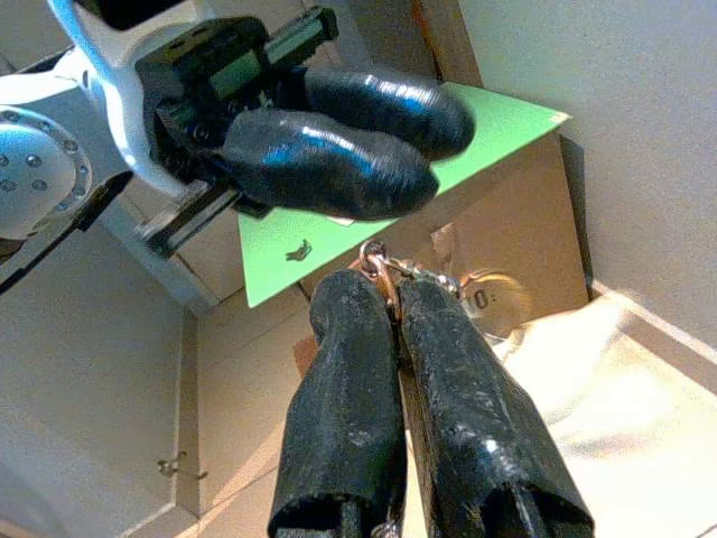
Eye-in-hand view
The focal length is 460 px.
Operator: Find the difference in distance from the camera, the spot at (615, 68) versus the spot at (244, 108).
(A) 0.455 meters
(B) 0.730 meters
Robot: (A) 0.455 meters
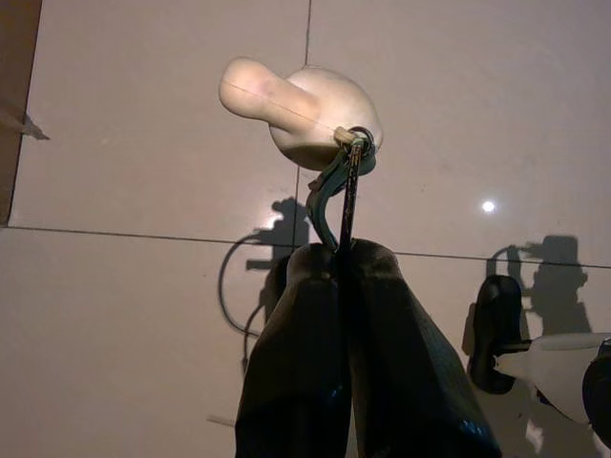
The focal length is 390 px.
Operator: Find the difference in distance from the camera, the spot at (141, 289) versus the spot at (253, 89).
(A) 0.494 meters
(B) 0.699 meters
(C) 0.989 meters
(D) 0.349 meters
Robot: (A) 0.494 meters
